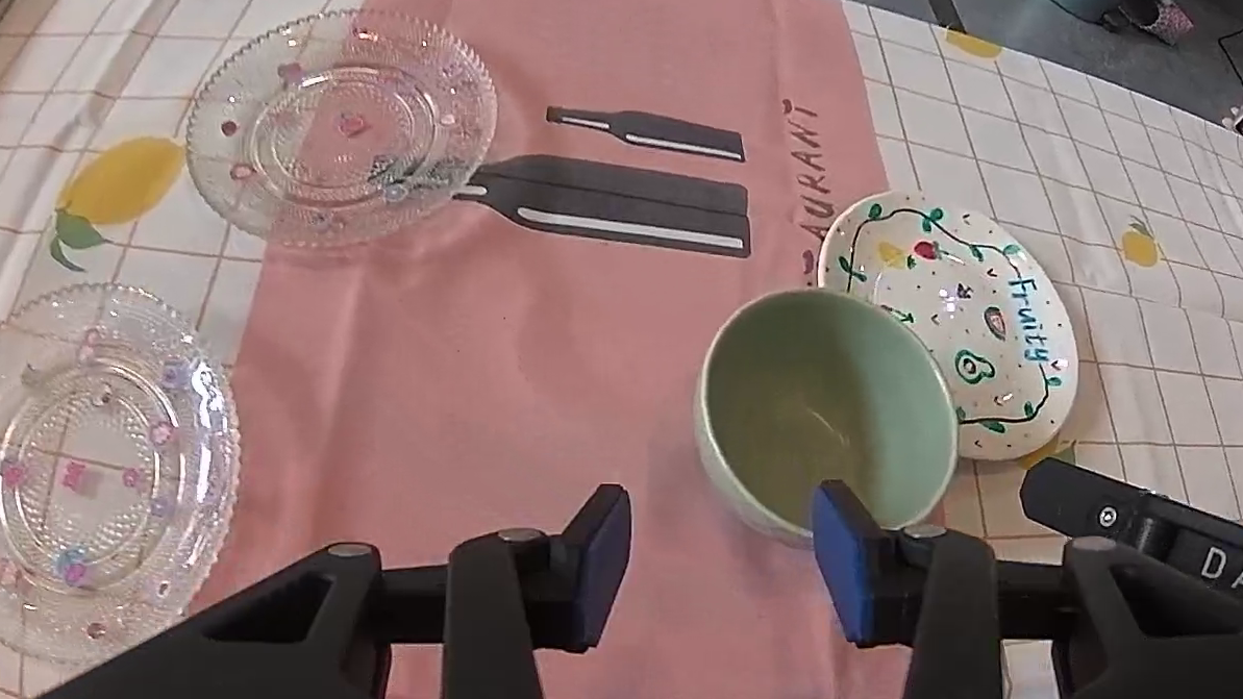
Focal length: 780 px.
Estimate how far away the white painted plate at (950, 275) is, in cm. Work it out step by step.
Actual span ≈ 15.2 cm
Opposite edges: (866, 197), (1058, 430)
Span in the image = sqrt((1058 - 866)^2 + (430 - 197)^2) = 302 px
Depth = focal length * actual span / span in the image = 780 * 15.2 / 302 = 39.3 cm
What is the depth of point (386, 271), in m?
0.30
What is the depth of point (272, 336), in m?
0.27
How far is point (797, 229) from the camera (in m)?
0.38
